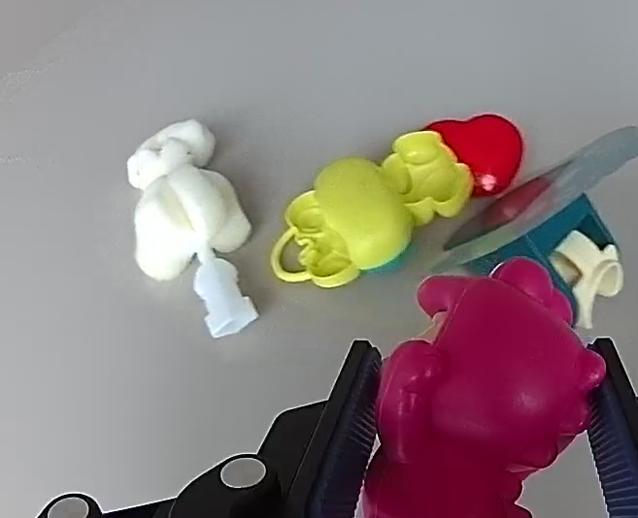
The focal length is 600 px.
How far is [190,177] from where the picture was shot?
9.27 inches

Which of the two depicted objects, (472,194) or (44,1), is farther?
(44,1)

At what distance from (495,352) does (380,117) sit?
0.212 m

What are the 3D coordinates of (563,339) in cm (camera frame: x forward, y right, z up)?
(9.8, 4.2, -1.4)

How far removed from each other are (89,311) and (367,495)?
0.167 meters

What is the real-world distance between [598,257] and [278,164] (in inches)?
5.91

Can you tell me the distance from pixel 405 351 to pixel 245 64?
0.271m

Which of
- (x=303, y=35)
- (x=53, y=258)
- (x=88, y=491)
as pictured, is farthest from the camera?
(x=303, y=35)

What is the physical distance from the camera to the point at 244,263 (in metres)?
0.241

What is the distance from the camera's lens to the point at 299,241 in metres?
0.231

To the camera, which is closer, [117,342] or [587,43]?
[117,342]

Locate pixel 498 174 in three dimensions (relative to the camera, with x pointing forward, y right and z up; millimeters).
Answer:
(233, 72, 35)

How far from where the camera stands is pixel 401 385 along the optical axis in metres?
0.095

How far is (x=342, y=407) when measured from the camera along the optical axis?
9.6cm

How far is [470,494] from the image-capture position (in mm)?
94

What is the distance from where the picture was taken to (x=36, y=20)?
14.35 inches

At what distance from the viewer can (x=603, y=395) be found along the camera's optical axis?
92 millimetres

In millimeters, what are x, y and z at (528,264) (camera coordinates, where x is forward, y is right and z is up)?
(111, 40, -1)

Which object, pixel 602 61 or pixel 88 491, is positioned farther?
pixel 602 61

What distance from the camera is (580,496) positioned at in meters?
0.167

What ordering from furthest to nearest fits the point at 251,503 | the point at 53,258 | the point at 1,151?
the point at 1,151 > the point at 53,258 > the point at 251,503

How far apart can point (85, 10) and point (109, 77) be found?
0.365 ft

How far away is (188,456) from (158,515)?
114 mm
